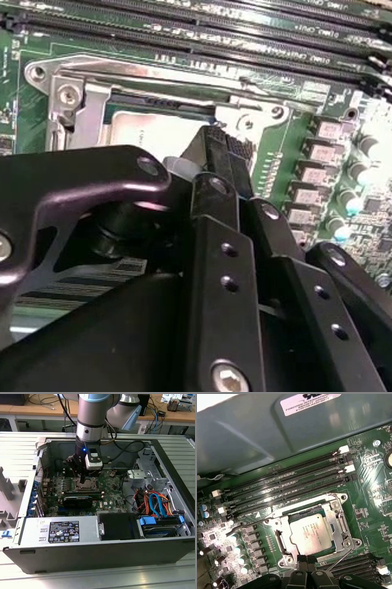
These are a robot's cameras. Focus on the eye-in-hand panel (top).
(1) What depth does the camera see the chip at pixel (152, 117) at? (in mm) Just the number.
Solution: 176
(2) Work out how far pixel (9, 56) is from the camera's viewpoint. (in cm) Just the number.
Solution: 16
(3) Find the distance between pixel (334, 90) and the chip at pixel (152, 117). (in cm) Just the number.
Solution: 7
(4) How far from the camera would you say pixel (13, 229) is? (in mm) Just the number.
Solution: 77
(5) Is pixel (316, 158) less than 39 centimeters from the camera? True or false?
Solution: true
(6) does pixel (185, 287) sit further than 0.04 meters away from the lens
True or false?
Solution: true
